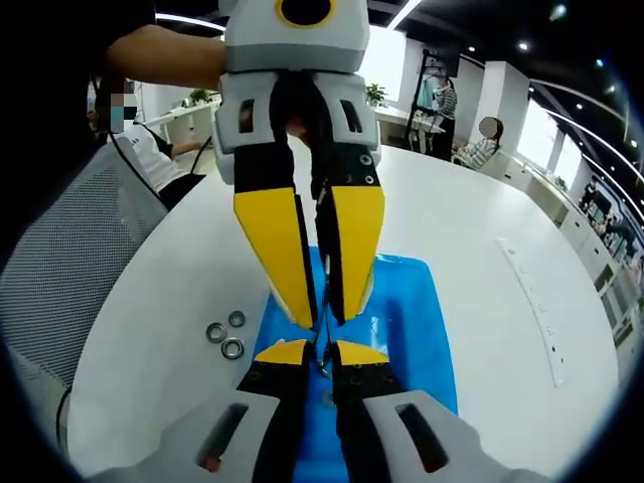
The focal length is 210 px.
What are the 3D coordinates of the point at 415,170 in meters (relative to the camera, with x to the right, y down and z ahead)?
(0.236, -0.195, 0.488)

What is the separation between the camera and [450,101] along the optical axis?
4.226ft

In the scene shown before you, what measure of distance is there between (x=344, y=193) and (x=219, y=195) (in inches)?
12.11

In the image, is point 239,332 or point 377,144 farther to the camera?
point 239,332

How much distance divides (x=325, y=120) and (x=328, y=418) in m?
0.182

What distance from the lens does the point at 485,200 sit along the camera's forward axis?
43.4cm

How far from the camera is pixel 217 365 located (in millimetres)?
135

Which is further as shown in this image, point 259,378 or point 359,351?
point 359,351

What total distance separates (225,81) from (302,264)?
10.5 centimetres

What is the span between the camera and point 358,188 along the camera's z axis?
0.077 meters

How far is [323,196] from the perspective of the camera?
82 mm

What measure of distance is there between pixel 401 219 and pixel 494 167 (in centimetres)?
391.2

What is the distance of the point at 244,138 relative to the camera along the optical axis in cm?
7.2

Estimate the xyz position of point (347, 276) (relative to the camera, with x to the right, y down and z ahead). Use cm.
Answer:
(0.8, 1.0, 7.0)

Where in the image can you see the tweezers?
[320, 337]

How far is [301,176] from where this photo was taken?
1.262 feet

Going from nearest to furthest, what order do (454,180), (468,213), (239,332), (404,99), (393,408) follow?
(393,408) < (239,332) < (468,213) < (454,180) < (404,99)

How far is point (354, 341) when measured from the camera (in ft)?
0.535
